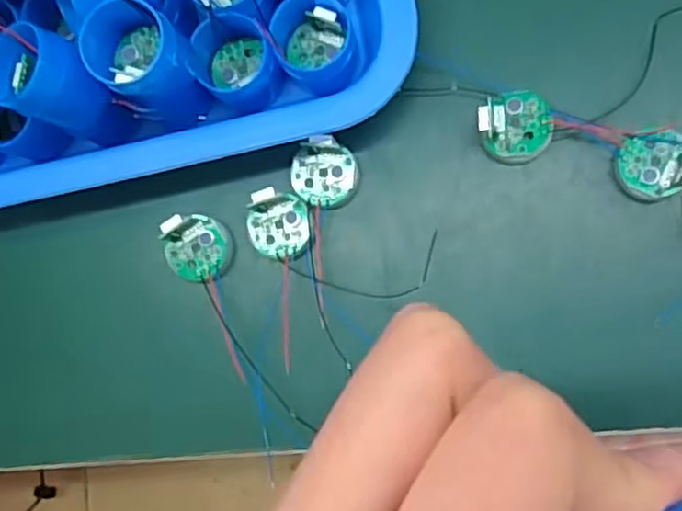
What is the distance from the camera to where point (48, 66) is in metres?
0.24

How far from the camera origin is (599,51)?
0.869 feet

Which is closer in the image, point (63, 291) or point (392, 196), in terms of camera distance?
point (392, 196)

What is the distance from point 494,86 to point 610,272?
0.08 metres

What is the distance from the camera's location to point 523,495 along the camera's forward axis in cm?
9.2

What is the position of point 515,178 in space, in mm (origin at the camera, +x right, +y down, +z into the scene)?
(65, -29, 269)

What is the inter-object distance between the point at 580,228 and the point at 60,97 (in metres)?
0.19

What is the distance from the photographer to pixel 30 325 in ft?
2.37

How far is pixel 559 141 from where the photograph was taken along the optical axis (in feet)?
0.88

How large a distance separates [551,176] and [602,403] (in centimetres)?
8.3

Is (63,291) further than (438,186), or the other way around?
(63,291)

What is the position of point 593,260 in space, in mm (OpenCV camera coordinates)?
(91, 2, 260)

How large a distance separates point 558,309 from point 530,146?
59 millimetres

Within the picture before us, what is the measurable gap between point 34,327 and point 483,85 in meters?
0.59

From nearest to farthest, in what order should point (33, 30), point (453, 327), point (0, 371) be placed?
point (453, 327) < point (33, 30) < point (0, 371)

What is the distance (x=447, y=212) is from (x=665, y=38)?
0.330ft

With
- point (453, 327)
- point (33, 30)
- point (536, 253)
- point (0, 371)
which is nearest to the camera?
point (453, 327)

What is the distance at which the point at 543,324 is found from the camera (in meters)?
0.26

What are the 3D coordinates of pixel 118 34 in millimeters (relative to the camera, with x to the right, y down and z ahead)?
(-78, -77, 252)

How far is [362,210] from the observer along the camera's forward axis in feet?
0.91

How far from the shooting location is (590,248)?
10.26 inches

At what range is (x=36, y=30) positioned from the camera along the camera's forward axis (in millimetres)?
236

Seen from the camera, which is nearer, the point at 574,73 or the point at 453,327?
the point at 453,327
